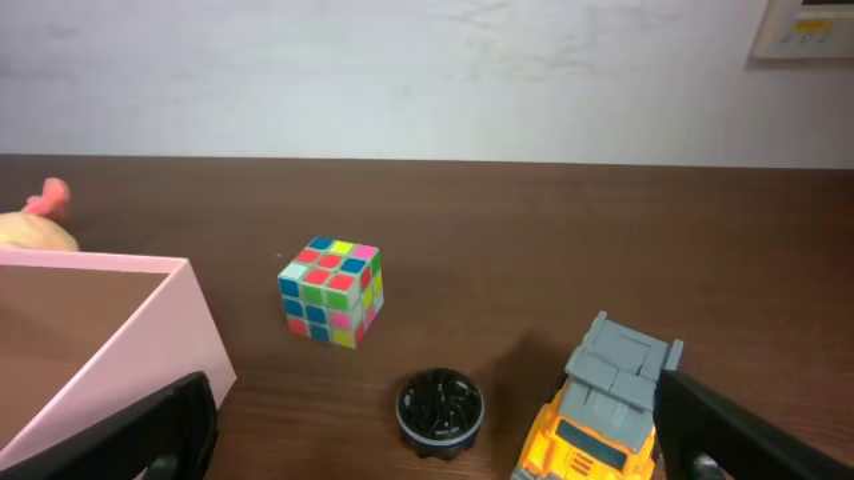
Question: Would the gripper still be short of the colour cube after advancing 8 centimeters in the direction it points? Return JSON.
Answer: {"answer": true}

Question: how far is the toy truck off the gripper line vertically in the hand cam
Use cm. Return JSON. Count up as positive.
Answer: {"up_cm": -9.3}

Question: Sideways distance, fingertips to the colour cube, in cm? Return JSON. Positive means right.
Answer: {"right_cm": -6.6}

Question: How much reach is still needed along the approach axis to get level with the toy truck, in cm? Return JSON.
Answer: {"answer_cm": 7.1}

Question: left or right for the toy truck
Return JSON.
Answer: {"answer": "right"}

